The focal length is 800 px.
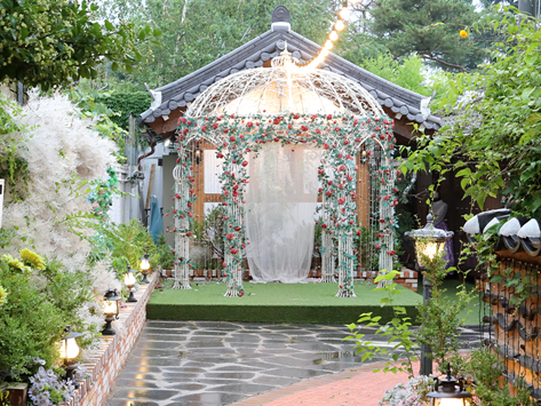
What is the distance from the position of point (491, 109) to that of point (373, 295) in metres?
10.2

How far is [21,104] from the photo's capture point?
30.6 ft

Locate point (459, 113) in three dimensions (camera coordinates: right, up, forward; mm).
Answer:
(1307, 622, 5637)

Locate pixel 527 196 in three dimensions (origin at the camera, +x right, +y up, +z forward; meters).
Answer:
(1.56, 0.04, 4.98)

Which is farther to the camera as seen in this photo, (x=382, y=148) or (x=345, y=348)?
(x=382, y=148)

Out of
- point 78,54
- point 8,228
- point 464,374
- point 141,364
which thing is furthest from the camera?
point 141,364

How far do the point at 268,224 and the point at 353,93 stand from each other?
317 cm

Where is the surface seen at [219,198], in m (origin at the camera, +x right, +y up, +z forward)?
(-1.15, 0.10, 17.83)

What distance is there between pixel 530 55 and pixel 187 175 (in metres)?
11.1

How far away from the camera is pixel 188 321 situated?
1377 centimetres

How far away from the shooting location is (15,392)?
6.00 m

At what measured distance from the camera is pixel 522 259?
5087 mm

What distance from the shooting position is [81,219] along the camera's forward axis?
9.79m

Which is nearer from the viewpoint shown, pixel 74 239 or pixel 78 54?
pixel 78 54

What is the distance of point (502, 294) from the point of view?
18.5 ft

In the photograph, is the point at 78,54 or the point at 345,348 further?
the point at 345,348

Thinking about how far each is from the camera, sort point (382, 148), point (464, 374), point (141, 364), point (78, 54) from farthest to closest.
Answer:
point (382, 148)
point (141, 364)
point (464, 374)
point (78, 54)

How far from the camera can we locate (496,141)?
503 cm

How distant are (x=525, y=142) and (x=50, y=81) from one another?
2.77 meters

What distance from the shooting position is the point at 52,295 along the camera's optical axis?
792 centimetres

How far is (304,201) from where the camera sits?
54.4 feet

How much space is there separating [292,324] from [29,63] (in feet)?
33.4

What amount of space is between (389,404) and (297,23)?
88.9ft
